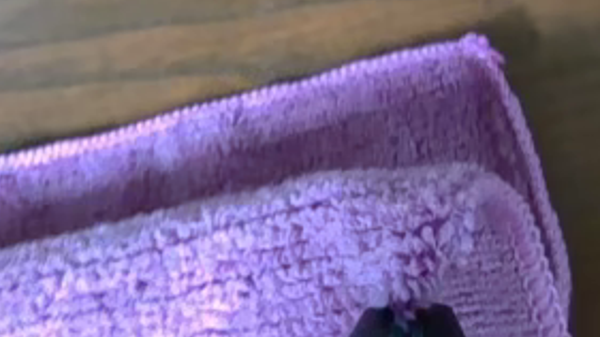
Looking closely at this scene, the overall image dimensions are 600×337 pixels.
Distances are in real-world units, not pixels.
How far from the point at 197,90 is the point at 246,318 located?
69 mm

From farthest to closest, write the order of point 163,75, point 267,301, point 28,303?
1. point 163,75
2. point 28,303
3. point 267,301

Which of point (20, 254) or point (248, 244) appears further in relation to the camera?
point (20, 254)

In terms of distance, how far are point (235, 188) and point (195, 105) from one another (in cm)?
2.9

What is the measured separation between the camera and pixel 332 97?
0.17 meters

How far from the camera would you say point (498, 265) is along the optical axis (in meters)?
0.12

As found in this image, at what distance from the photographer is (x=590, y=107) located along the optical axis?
146mm

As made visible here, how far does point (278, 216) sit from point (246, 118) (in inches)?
1.57

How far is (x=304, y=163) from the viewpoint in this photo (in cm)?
17.0

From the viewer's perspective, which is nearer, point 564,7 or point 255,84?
point 564,7

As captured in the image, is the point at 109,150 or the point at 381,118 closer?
the point at 381,118

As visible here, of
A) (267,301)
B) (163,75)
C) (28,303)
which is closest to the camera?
(267,301)

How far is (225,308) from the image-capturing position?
0.15 m

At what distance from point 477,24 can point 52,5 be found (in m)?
0.13

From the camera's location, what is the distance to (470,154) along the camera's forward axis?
0.488ft

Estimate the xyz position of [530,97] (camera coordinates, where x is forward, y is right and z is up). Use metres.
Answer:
(0.152, 0.053, 0.016)

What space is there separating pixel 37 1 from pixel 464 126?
0.475 ft

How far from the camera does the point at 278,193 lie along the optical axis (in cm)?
15.0

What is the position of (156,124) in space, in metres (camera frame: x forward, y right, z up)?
(0.194, -0.038, 0.012)

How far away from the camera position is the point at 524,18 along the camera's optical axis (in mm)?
155

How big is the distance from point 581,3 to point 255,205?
86 millimetres

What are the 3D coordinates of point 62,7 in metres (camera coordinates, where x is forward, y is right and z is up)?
(0.219, -0.071, 0.049)

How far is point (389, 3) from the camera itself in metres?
0.17
